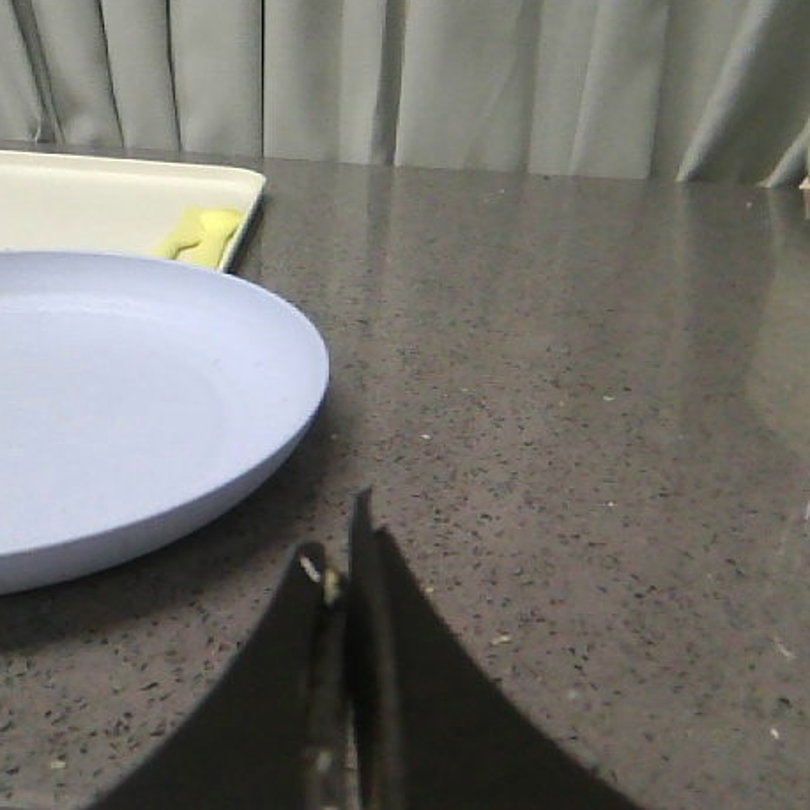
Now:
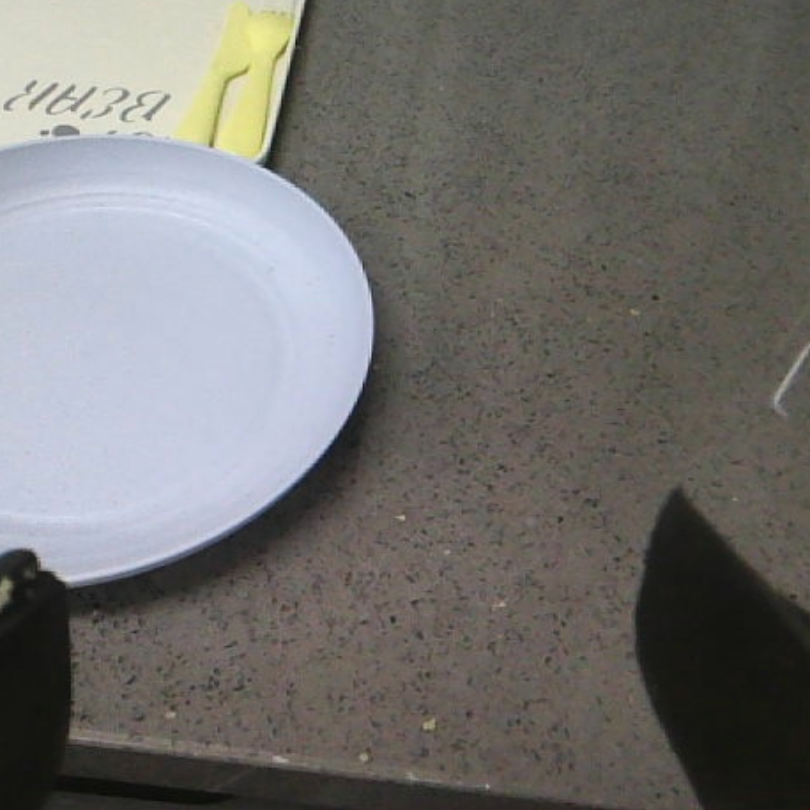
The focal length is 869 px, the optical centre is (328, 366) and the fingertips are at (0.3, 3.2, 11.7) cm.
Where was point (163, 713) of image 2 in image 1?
[47, 763]
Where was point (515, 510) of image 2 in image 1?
[507, 552]
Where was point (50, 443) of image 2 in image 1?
out of view
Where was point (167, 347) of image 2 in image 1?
[97, 419]
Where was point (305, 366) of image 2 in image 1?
[253, 424]
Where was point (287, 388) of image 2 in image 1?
[232, 443]
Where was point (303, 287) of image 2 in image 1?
[252, 366]
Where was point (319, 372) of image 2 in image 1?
[268, 423]
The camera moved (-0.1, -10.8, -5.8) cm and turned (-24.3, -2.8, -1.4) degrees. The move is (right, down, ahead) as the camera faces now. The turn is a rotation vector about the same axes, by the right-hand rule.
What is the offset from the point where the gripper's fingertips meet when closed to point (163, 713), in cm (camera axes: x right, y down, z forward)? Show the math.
In image 1: (47, 763)
Lens distortion: small
With the camera's turn undone = (47, 763) rotated by (24.3, 2.8, 1.4) degrees = (112, 362)
Disparity in y = 362 − 713 = -351 px
Pixels from centre = 362 − 366 = -4 px
Depth = (focal length × move down − pixels from centre × move ahead) / disparity = (869 × (-10.8) − (-4) × (-5.8)) / (-351) = (-9385.2 − 23.2) / (-351) = -9408.4 / (-351) = 26.8 cm
Right of the camera = (x − centre x) × depth / focal length = (163 − 328) × 26.8 / 869 = -5.1 cm
Down from the camera = (y − centre y) × depth / focal length = (713 − 366) × 26.8 / 869 = 10.7 cm
From the fingertips = (right, down, depth) − fingertips = (-5.1, 10.7, 26.8) − (0.3, 3.2, 11.7) = (-5.4, 7.5, 15.1) cm
Would closing now pinch that exact spot? no
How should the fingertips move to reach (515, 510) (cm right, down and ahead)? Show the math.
In image 1: (507, 552)
Lens distortion: small
With the camera's turn undone = (507, 552) rotated by (24.3, 2.8, 1.4) degrees = (552, 183)
Disparity in y = 183 − 510 = -327 px
Pixels from centre = 183 − 366 = -183 px
Depth = (focal length × move down − pixels from centre × move ahead) / disparity = (869 × (-10.8) − (-183) × (-5.8)) / (-327) = (-9385.2 − 1061.4) / (-327) = -10446.6 / (-327) = 31.9 cm
Right of the camera = (x − centre x) × depth / focal length = (515 − 328) × 31.9 / 869 = 6.9 cm
Down from the camera = (y − centre y) × depth / focal length = (510 − 366) × 31.9 / 869 = 5.3 cm
From the fingertips = (right, down, depth) − fingertips = (6.9, 5.3, 31.9) − (0.3, 3.2, 11.7) = (6.6, 2.1, 20.2) cm
Would closing now pinch that exact spot? no
